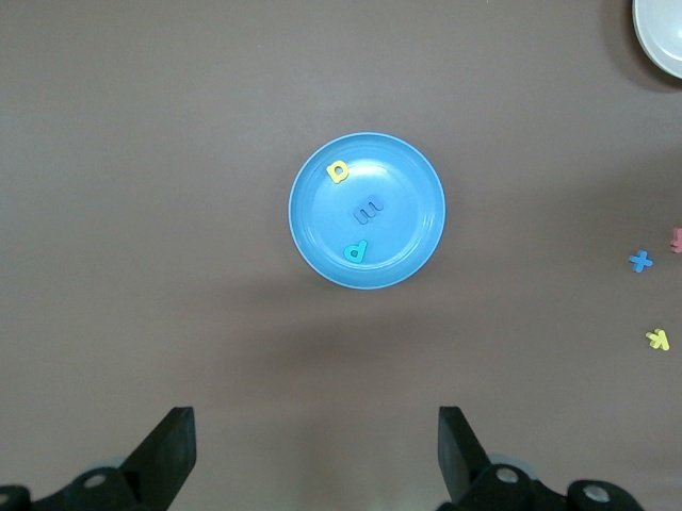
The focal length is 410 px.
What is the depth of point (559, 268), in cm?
56.4
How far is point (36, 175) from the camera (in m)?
0.527
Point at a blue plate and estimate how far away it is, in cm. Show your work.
Position in the image: (368, 199)
Edges: (367, 133), (367, 289)
Size in pixels = 289 - 133 = 156 px
Real size ~ 19.6 cm
Distance from the camera = focal length * real size / size in pixels = 410 * 19.6 / 156 = 51.5 cm
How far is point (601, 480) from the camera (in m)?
0.624
